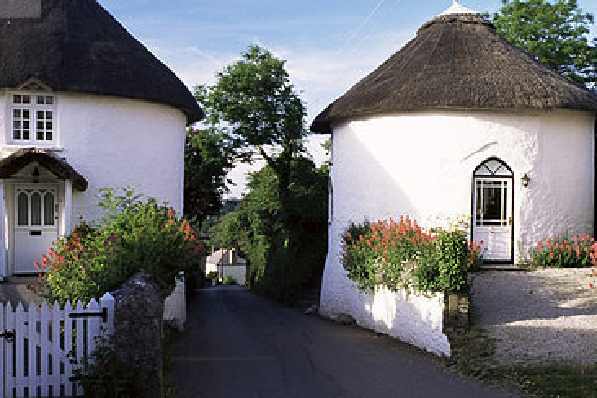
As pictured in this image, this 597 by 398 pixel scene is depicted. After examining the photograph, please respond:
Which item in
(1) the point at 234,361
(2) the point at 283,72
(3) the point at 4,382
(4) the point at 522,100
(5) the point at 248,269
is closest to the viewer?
(3) the point at 4,382

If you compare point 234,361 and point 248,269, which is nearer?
point 234,361

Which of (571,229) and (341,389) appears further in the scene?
(571,229)

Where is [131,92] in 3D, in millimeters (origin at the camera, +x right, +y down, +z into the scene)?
(-4108, -2615, 15202)

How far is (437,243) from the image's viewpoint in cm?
1144

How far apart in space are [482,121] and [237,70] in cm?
1295

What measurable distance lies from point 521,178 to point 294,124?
12372 mm

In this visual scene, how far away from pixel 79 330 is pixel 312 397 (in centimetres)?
312

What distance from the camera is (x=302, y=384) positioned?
8.83 m

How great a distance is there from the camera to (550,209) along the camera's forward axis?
1561 cm

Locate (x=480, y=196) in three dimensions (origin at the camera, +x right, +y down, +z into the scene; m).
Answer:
(4.52, -0.05, 15.51)

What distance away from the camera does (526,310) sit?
11.9 m

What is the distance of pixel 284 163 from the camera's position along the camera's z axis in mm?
26261

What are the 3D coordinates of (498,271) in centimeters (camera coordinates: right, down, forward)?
(471, 172, 1465)

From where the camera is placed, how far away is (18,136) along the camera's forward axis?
48.3ft

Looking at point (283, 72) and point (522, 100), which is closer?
point (522, 100)

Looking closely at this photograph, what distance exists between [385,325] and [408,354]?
246 centimetres

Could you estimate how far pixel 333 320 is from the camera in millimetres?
17312

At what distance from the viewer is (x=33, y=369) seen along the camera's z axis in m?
6.87

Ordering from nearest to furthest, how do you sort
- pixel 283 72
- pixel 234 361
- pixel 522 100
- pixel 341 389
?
pixel 341 389, pixel 234 361, pixel 522 100, pixel 283 72

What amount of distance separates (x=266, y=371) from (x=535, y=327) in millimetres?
4795

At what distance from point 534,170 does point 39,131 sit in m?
12.1

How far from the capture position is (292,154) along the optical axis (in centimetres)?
2674
